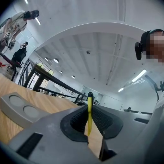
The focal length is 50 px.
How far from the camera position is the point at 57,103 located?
57.5 cm

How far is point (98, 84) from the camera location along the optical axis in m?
5.675

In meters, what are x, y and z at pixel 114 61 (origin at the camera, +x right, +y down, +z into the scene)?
(1.867, -1.240, 2.340)

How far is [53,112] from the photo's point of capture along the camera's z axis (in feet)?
1.200

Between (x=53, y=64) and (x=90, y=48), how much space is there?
5875mm

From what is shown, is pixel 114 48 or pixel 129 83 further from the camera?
pixel 129 83

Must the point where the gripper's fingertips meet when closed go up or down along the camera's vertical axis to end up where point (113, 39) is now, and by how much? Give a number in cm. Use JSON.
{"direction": "up", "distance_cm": 197.0}

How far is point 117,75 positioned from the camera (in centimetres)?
309.9

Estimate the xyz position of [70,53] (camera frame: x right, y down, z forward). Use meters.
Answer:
(-1.046, -2.511, 4.017)

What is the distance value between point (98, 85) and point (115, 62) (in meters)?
3.717

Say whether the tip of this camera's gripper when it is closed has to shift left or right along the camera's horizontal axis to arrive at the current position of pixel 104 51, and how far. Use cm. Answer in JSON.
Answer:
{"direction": "right", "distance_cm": 119.8}

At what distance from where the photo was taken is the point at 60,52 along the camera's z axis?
170.10 inches

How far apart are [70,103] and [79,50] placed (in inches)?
140.70

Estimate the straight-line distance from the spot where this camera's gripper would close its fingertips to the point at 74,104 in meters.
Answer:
0.939

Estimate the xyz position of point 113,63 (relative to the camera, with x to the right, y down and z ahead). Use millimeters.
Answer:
(1903, -1167, 2468)

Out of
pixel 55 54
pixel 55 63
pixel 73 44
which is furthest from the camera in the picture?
pixel 55 63

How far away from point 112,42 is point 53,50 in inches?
207.72

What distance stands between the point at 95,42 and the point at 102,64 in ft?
5.192

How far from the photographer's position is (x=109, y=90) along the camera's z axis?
5.074 m

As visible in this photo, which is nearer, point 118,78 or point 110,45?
point 110,45

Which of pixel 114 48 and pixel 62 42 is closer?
pixel 114 48

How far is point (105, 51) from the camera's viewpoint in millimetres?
2210

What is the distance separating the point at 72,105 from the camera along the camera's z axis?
0.822m

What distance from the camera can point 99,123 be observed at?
72 mm

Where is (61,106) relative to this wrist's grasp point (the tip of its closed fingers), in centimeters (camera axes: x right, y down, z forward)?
(-28.8, 25.6, 46.1)

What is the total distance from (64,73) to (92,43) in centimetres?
611.0

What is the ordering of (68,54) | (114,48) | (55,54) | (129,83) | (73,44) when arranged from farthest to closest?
(55,54) > (68,54) > (73,44) > (129,83) > (114,48)
